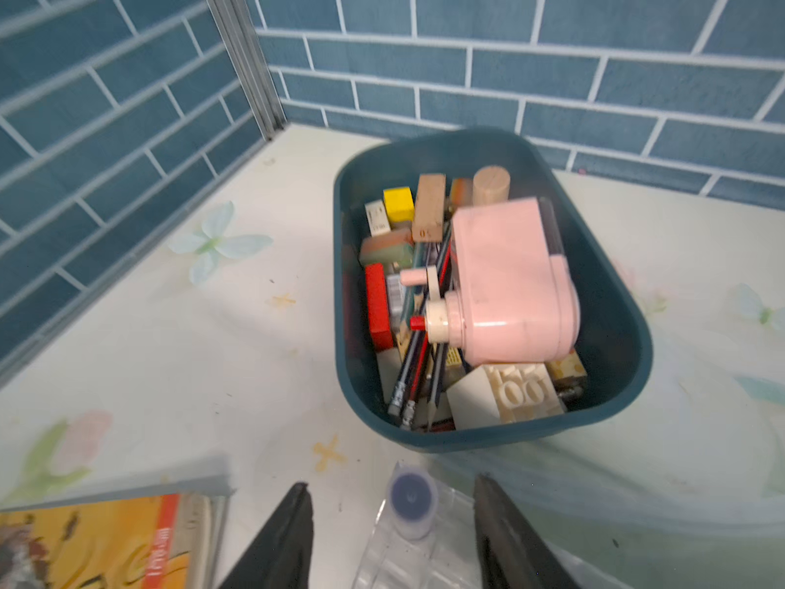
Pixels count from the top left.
Query: Q: fingertip offset to the orange picture book near (126, 543) in gripper frame?
(A) 140 millimetres left / 97 millimetres up / 42 millimetres forward
(B) 140 millimetres left / 97 millimetres down / 42 millimetres forward
(C) 140 millimetres right / 97 millimetres down / 42 millimetres forward
(D) 140 millimetres right / 97 millimetres up / 42 millimetres forward
Result: (B) 140 millimetres left / 97 millimetres down / 42 millimetres forward
